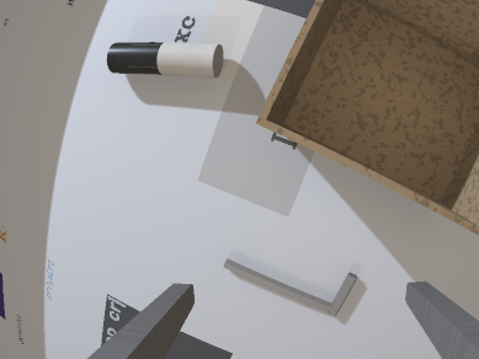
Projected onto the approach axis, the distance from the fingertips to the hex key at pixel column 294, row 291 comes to 6.9 centimetres.
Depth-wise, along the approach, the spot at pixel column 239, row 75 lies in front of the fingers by 6.9 centimetres.
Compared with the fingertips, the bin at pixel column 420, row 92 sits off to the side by 6.5 centimetres to the right.
